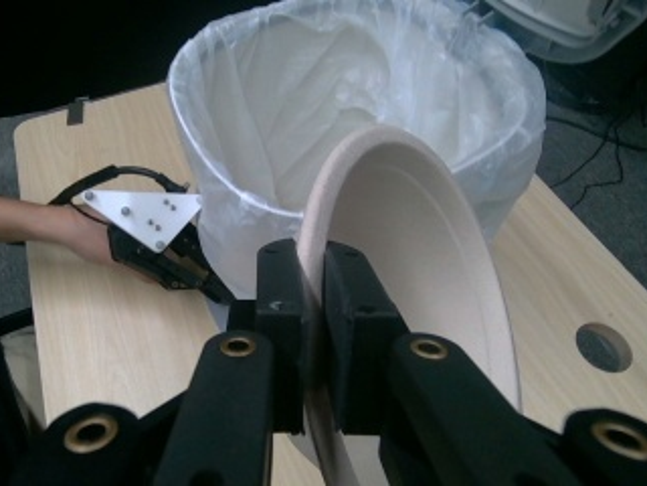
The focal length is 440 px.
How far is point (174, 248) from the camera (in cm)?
40.6
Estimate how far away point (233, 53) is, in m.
0.306
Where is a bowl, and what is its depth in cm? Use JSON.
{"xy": [429, 252], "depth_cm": 20.1}
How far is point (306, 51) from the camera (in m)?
0.340
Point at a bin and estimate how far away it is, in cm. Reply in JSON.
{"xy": [360, 92], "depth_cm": 37.1}
